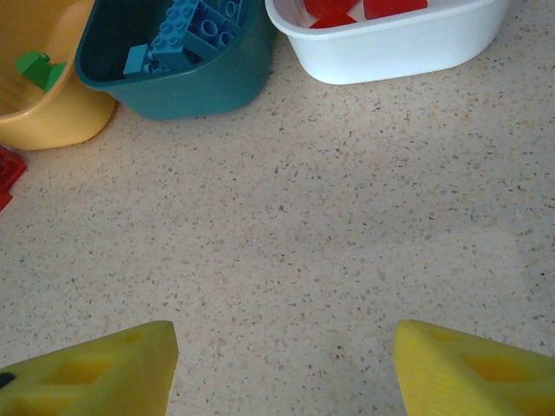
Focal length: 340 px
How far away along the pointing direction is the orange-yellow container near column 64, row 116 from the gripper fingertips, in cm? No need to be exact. 23 cm.
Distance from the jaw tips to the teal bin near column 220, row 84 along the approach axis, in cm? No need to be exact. 20 cm.
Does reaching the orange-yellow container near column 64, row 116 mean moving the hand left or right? Left.
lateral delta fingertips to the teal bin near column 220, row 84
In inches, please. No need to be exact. Left 2 in.
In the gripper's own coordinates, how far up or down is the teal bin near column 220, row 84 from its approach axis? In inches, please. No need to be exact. Up 2 in.
